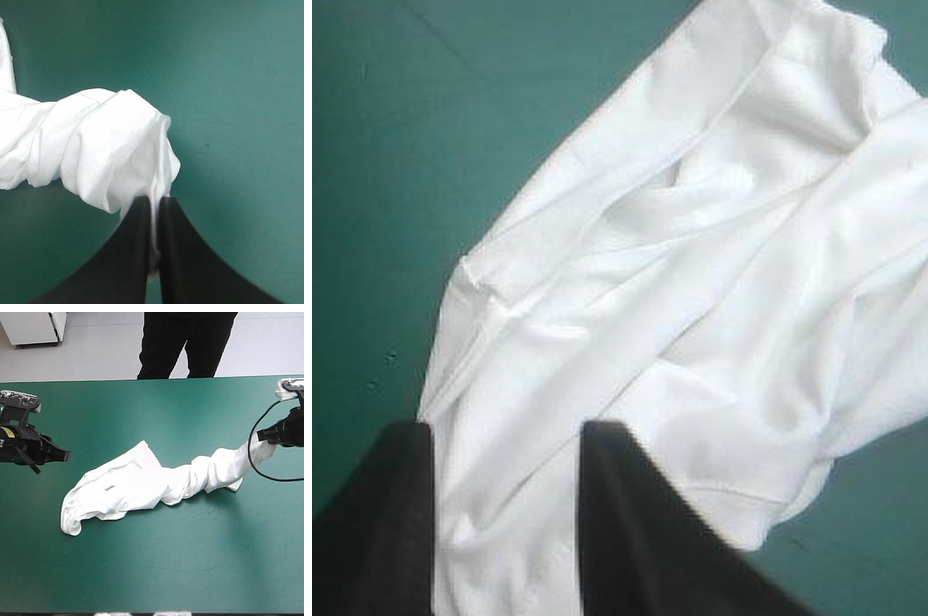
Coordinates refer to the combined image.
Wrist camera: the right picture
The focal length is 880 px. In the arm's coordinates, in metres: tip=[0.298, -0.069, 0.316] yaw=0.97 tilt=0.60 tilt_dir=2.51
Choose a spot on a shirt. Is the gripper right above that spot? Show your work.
Shirt: at (728, 279)
Spot straight below the gripper: (500, 474)
Error right in the image ≈ 0.095 m
Error up in the image ≈ 0.075 m
Image right, in the arm's axes = (cos(yaw), sin(yaw)) = (cos(0.97), sin(0.97)) = (0.565, 0.825)
Image up, in the arm's axes = (-sin(yaw), cos(yaw)) = (-0.825, 0.565)
Move = error right × image right + error up × image up = 0.095 × (0.565, 0.825) + 0.075 × (-0.825, 0.565) = (-0.008, 0.121) m
Goal = tip + move = (0.298, -0.069) + (-0.008, 0.121) = (0.290, 0.052) m
Distance to move = √((-0.008)² + 0.121²) = 0.121 m
Lined up (within 0.02 m)? 0.121 ≥ 0.02, so no
